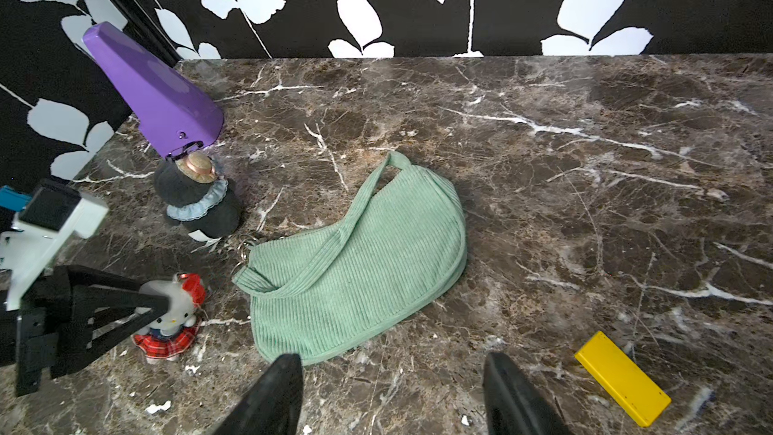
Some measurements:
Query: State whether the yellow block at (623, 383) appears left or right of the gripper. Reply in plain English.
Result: Compared with the jaws, the yellow block at (623, 383) is off to the right.
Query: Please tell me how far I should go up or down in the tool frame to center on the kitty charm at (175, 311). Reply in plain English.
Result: In gripper coordinates, the vertical correction needed to align with the kitty charm at (175, 311) is 16.9 cm down.
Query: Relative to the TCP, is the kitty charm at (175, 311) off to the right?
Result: Nope
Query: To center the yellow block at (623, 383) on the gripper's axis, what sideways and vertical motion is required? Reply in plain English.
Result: To center the yellow block at (623, 383) on the tool axis, the gripper moves 18.6 cm to the right and 15.2 cm down.
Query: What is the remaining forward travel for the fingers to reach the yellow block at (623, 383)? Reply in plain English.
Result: The approach-axis offset between the TCP and the yellow block at (623, 383) is 9.4 cm.
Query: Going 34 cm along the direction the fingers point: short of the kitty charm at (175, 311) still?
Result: Nope
